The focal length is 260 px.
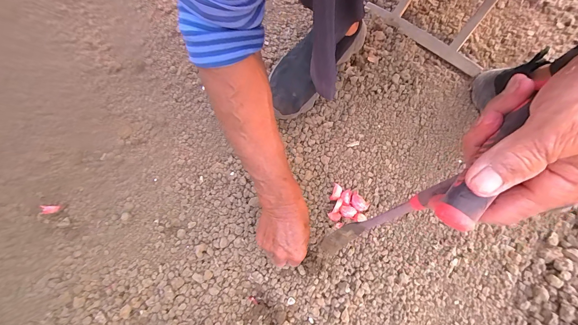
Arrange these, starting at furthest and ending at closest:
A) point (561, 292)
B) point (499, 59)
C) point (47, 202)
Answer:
point (499, 59) > point (47, 202) > point (561, 292)

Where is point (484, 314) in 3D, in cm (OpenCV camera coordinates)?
(32.7, 25.4, 44.1)

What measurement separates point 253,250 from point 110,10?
2.142ft

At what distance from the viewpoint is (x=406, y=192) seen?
49.7 centimetres

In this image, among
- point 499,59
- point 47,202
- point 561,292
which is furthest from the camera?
point 499,59

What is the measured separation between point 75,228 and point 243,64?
0.463m

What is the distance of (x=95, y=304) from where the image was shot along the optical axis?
1.469 feet

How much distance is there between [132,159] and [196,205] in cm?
16.6

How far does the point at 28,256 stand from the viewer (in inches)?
18.95

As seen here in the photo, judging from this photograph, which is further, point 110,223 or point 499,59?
point 499,59

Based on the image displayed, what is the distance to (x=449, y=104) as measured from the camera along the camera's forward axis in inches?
21.49

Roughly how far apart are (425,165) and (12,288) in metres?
0.793

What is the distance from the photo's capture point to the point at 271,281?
0.456 metres

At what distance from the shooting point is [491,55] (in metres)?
0.567

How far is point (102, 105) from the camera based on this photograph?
555mm

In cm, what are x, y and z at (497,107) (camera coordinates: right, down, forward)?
(14.4, -3.8, 18.2)

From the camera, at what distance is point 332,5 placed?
8.55 inches

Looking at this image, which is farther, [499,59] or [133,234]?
[499,59]

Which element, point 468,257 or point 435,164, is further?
point 435,164

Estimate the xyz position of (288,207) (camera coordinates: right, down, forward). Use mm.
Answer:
(-1, 65, 382)

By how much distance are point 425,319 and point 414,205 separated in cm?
31.8

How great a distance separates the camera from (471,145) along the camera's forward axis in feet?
0.635

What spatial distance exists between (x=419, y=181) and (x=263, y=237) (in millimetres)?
314
